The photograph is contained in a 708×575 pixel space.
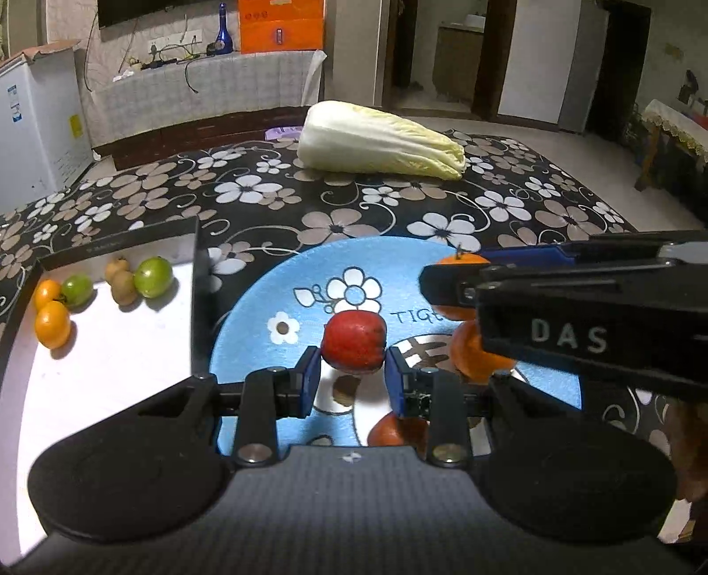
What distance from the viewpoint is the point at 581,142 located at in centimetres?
245.1

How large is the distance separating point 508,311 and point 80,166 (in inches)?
88.49

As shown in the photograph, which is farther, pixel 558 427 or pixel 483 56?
pixel 483 56

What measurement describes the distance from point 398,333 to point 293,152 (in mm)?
331

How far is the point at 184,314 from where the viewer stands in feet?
0.714

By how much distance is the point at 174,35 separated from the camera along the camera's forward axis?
133.0 cm

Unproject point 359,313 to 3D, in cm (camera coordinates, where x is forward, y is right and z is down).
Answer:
(15.6, 0.3, 1.7)

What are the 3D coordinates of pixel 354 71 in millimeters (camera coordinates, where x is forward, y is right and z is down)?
(1818, 8, -1318)

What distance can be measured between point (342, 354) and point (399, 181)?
291 millimetres

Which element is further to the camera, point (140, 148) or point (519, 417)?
point (140, 148)

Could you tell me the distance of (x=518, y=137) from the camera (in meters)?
2.137

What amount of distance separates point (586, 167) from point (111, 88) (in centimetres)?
307.4

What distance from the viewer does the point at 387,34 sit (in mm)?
1673

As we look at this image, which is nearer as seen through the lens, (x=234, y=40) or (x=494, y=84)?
(x=234, y=40)

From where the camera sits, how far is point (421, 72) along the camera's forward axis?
2.974 meters

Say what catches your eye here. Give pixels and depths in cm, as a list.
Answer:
- blue plate [257, 327]: 19.1 cm
- red fruit [353, 339]: 14.5 cm

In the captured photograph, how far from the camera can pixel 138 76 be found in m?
1.138

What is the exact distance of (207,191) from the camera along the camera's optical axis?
0.353m
